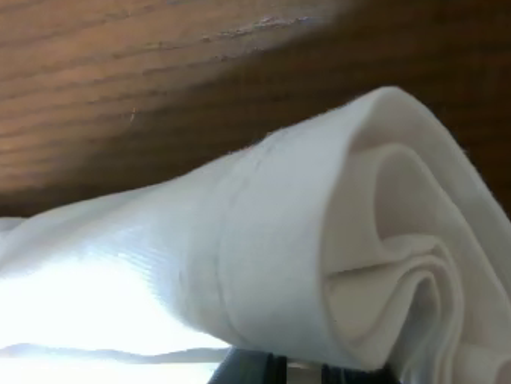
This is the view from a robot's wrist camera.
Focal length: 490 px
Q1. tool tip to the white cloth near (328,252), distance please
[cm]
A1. 4.3 cm

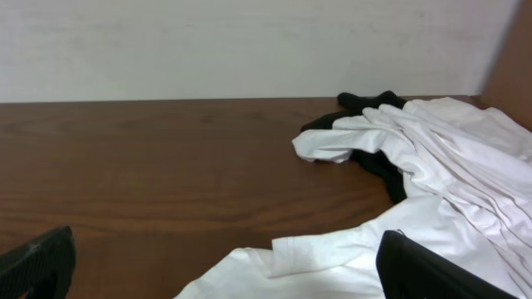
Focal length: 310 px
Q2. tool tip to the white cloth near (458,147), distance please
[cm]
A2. 39.5 cm

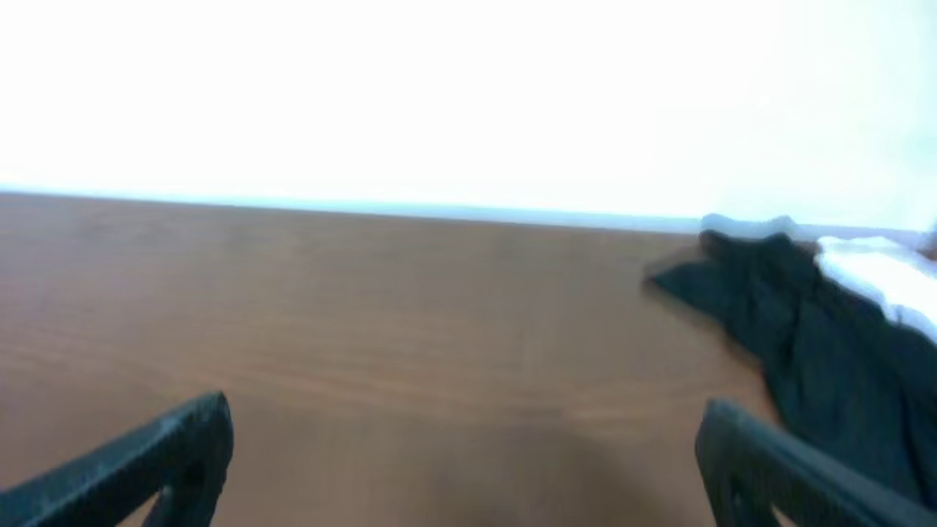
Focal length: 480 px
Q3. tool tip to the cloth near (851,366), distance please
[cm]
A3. 43.0 cm

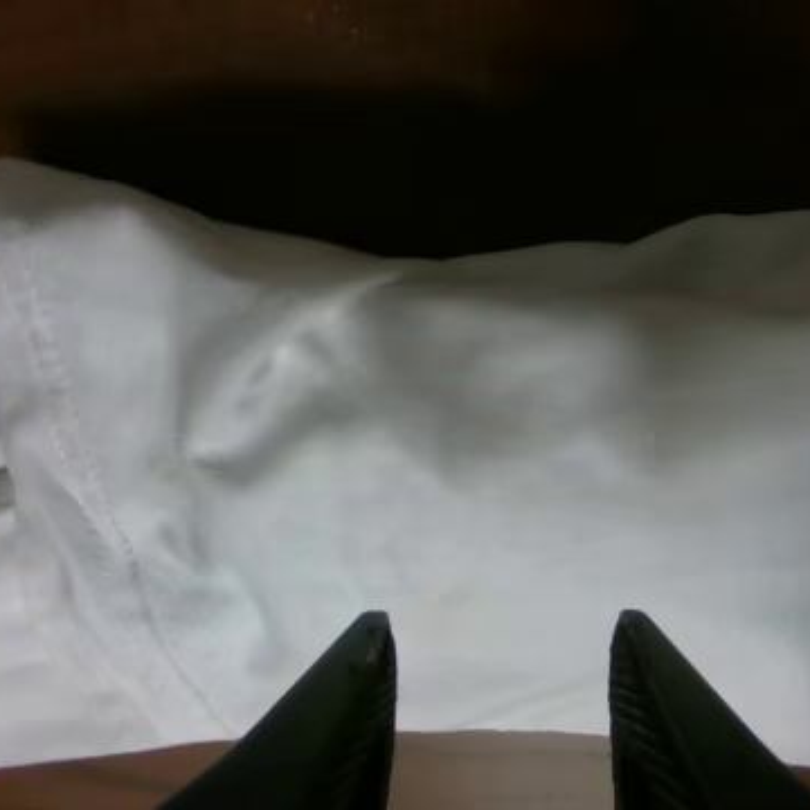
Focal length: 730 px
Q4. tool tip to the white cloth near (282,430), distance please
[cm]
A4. 7.0 cm

